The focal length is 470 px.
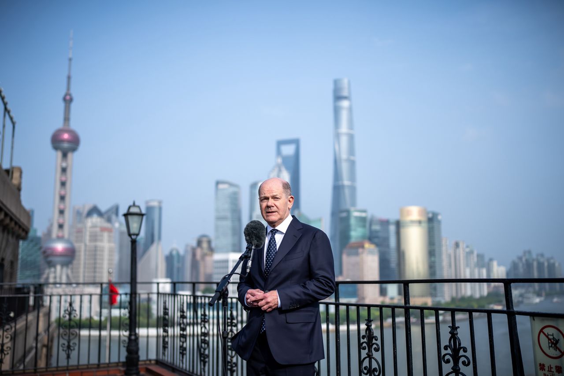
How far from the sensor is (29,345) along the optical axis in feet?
54.9

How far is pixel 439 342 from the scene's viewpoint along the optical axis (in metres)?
2.90

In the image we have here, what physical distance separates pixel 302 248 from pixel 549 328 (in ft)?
4.31

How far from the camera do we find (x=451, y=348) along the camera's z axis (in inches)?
105

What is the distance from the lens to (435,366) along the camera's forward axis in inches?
1231

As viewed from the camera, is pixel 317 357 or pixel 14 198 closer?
pixel 317 357

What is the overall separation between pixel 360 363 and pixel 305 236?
1.28 m

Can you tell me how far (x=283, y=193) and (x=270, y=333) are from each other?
800 millimetres

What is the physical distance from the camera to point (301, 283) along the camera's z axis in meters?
2.71

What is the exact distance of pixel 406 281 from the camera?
3180 mm

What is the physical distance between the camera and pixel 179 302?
6.57 metres

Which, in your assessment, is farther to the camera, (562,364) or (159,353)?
(159,353)

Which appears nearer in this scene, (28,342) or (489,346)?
(489,346)

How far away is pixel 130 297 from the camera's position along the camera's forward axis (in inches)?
293

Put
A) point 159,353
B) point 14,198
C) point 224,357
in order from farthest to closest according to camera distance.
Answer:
1. point 14,198
2. point 159,353
3. point 224,357

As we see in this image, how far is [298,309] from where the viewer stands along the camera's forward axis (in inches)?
104

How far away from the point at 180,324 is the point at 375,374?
13.1 ft

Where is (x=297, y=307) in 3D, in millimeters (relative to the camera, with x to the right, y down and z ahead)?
(87, 664, 2623)

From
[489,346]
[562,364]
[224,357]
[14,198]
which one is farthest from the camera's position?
[14,198]

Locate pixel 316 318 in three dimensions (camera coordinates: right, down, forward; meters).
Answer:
(0.20, 0.75, 2.72)

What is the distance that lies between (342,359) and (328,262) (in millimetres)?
33255

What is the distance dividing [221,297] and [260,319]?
491 millimetres

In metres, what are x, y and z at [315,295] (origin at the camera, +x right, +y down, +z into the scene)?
(0.19, 0.59, 2.60)
